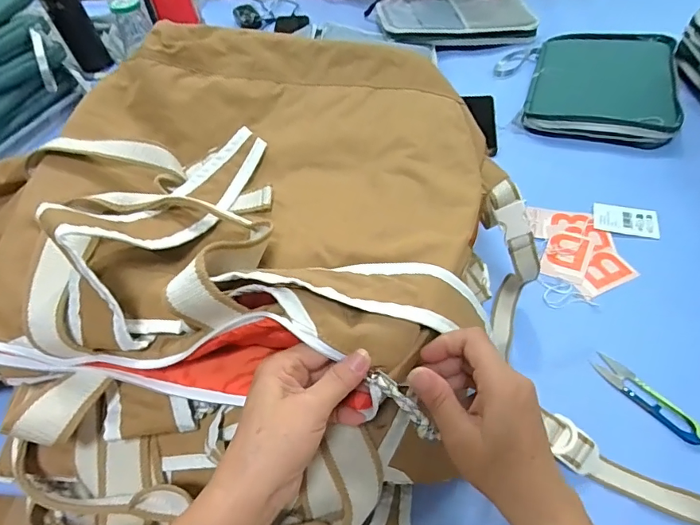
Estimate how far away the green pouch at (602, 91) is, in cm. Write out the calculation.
Endpoints: (521, 110), (682, 110)
Real span: about 28.0 cm
Span in pixels = 682 - 521 = 161 px
Focal length: about 460 px
Distance = focal length * real span / span in pixels = 460 * 28.0 / 161 = 80.0 cm
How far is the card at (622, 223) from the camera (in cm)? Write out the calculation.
Endpoints: (592, 216), (659, 226)
Real span: about 9.1 cm
Span in pixels = sqrt((659 - 592)^2 + (226 - 216)^2) = 68 px
Distance = focal length * real span / span in pixels = 460 * 9.1 / 68 = 61.6 cm
